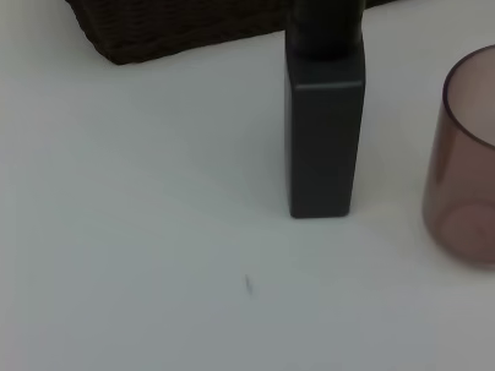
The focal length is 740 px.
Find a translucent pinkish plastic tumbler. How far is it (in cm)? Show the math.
Location: (489, 187)
Opposite edges: (488, 48), (488, 265)
Apparent size = 265 - 48 = 217 px
True size: about 10.7 cm
Distance = focal length * true size / apparent size = 740 * 10.7 / 217 = 36.5 cm
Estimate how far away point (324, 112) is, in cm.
35.4
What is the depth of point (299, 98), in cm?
34.8
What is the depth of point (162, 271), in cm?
41.7
